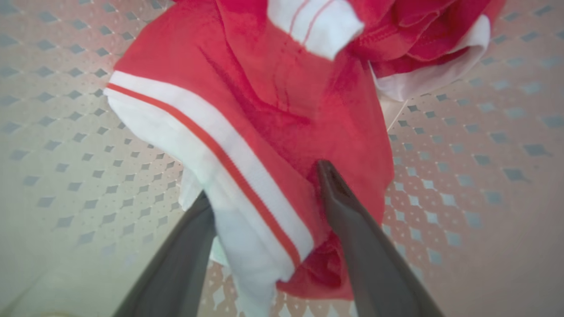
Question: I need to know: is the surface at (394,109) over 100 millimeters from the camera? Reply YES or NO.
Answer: YES.

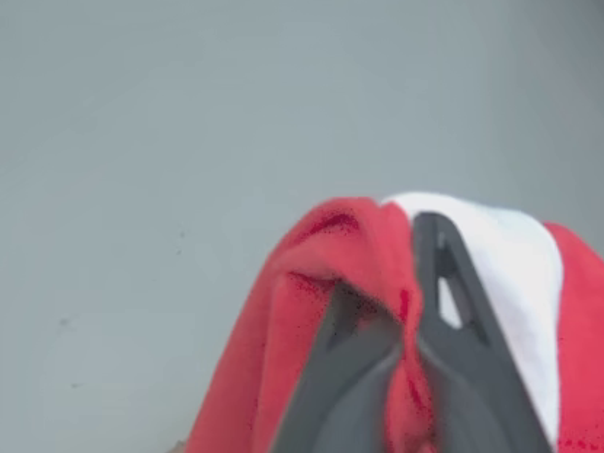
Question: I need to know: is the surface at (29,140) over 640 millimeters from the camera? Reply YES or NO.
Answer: NO.

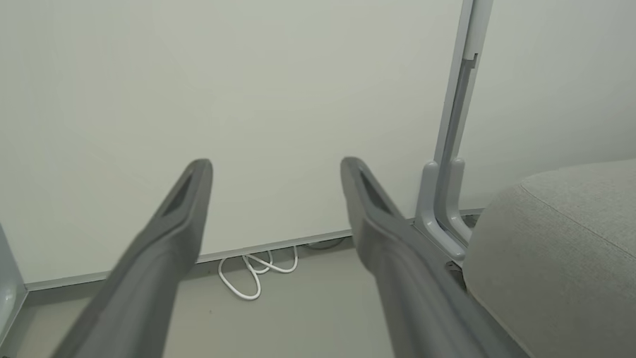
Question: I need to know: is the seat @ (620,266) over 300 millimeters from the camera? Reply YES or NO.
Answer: YES.

